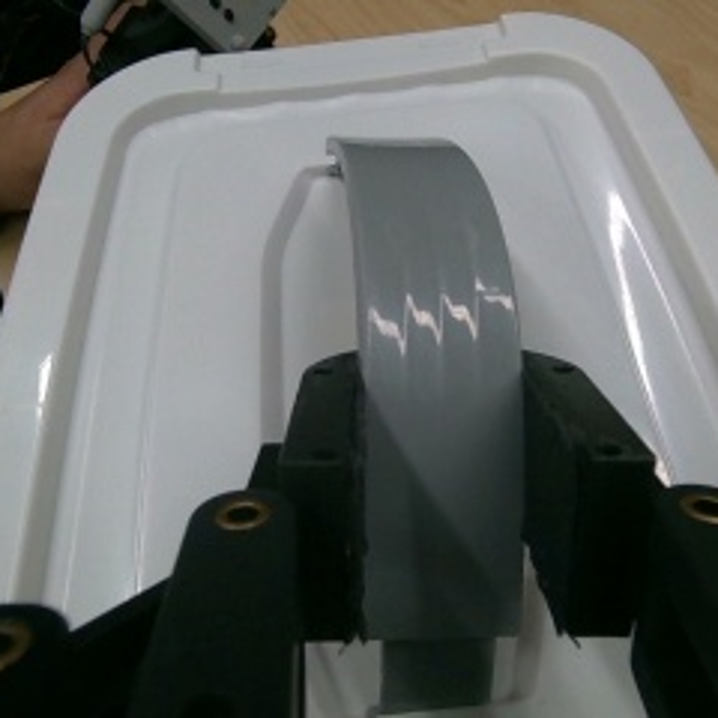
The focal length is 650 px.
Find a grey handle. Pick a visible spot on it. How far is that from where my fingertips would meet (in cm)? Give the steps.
Where the fingertips would meet: at (436, 397), depth ≈ 11.2 cm
Grey handle: at (426, 255), depth ≈ 11.3 cm
Ahead = object depth - fingertip depth = 11.3 - 11.2 = 0.1 cm
Right of the fingertips ≈ -0.2 cm
Down from the fingertips ≈ -2.5 cm
Straight-line distance = sqrt(ahead^2 + right^2 + down^2) = sqrt(0.1^2 + (-0.2)^2 + (-2.5)^2) = 2.5 cm
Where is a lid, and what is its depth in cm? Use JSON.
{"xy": [169, 300], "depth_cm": 21.6}
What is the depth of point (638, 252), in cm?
20.6
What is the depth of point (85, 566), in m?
0.178
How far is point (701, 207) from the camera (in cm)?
20.5
